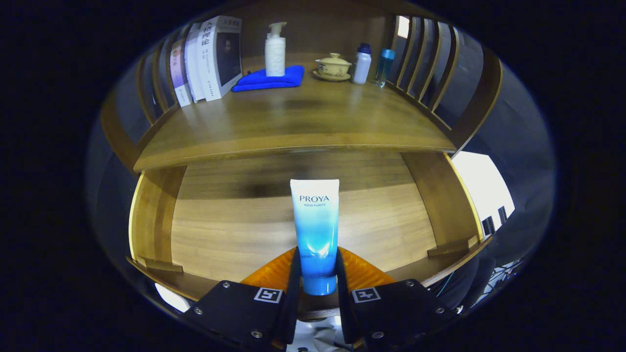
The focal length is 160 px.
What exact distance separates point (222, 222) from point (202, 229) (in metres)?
0.05

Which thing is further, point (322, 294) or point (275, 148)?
point (275, 148)

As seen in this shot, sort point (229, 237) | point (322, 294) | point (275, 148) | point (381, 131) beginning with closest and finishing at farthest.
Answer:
1. point (322, 294)
2. point (275, 148)
3. point (381, 131)
4. point (229, 237)

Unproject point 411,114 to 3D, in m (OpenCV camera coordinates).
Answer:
(0.174, -0.145, 0.236)

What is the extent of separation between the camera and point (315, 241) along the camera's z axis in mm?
118

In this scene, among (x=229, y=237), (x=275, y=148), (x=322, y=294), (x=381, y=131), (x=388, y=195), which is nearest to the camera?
(x=322, y=294)

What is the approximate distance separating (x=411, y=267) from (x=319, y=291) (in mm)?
165

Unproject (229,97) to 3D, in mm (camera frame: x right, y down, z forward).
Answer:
(-167, -186, 229)

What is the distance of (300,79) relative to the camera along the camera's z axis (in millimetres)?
258

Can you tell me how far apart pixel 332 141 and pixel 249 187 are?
0.17 m

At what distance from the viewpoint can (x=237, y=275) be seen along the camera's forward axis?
0.583ft

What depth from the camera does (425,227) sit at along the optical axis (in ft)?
0.77

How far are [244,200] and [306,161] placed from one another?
137 millimetres

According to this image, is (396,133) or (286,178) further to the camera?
(286,178)

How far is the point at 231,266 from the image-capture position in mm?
184

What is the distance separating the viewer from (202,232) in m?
0.21

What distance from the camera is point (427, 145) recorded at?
7.20 inches

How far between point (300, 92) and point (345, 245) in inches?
11.81

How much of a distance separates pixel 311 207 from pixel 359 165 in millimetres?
211

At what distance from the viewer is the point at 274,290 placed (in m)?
0.06

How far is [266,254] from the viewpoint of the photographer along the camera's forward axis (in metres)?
0.20

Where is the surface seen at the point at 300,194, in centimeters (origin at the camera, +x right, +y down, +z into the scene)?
(-1.3, 1.0, 11.5)

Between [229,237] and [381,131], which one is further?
[229,237]
